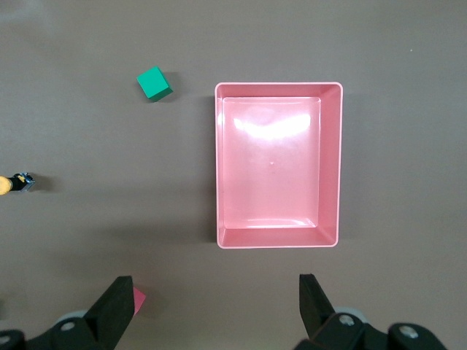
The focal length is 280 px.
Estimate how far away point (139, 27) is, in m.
0.604
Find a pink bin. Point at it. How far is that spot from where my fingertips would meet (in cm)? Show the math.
Where the fingertips would meet: pixel (216, 278), depth: about 16.4 cm
Pink bin: pixel (278, 129), depth: about 63.1 cm
Ahead = object depth - fingertip depth = 63.1 - 16.4 = 46.7 cm
Right of the fingertips: about 10.7 cm
Down from the fingertips: about -16.4 cm
Total distance = sqrt(ahead^2 + right^2 + down^2) = sqrt(46.7^2 + 10.7^2 + (-16.4)^2) = 50.6 cm
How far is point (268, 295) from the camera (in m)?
0.679
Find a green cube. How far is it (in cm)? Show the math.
Position in the image: (153, 82)
Edge pixels: (147, 71), (162, 98)
Size in the image = sqrt((162 - 147)^2 + (98 - 71)^2) = 31 px
True size: about 6.0 cm
Depth = focal length * true size / size in the image = 280 * 6.0 / 31 = 54.2 cm
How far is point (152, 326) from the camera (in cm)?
68.8
